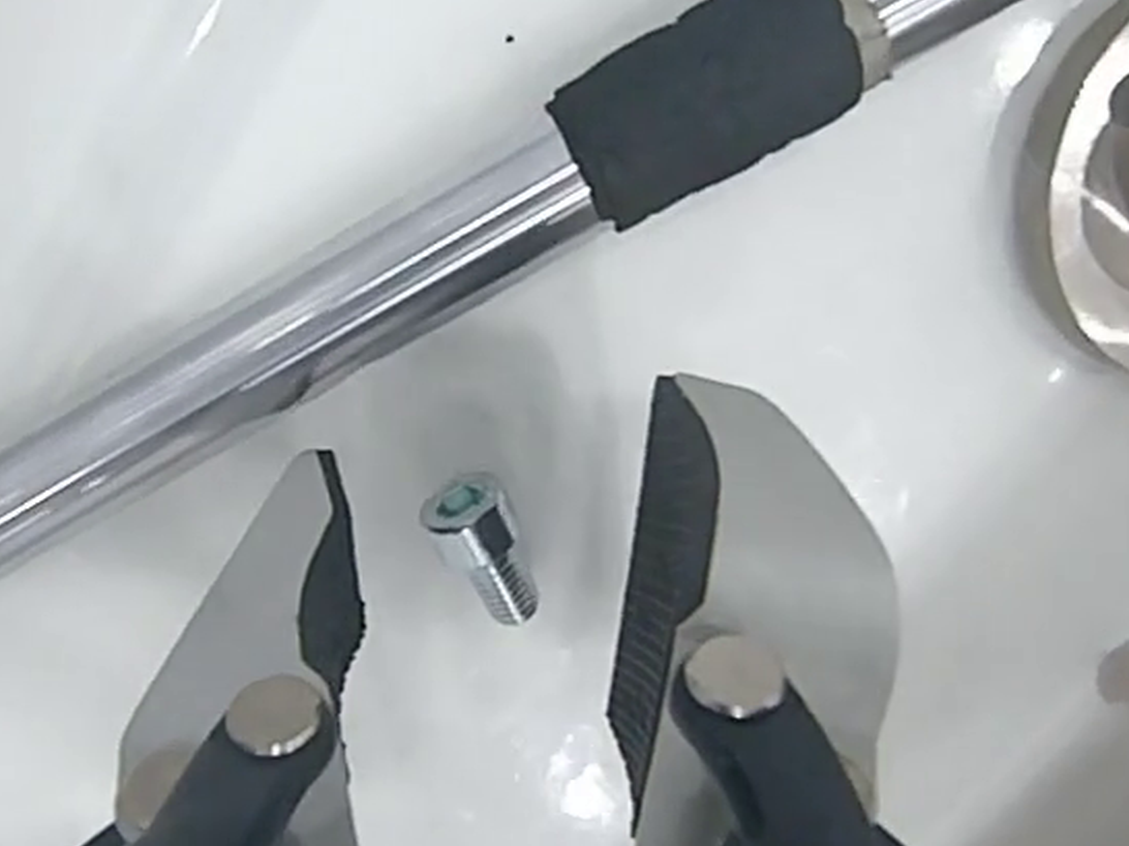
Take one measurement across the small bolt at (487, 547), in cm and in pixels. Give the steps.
Actual span ≈ 2.5 cm
Edge pixels: (448, 484), (532, 617)
Apparent span = √((532 - 448)² + (617 - 484)²) = 157 px
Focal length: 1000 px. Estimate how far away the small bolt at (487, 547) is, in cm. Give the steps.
Depth = focal length × actual span / apparent span = 1000 × 2.5 / 157 = 15.9 cm
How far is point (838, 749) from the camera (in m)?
0.083
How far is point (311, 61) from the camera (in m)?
0.131
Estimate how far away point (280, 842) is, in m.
0.075
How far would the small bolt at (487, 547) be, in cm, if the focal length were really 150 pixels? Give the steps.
Depth = focal length × actual span / apparent span = 150 × 2.5 / 157 = 2.4 cm
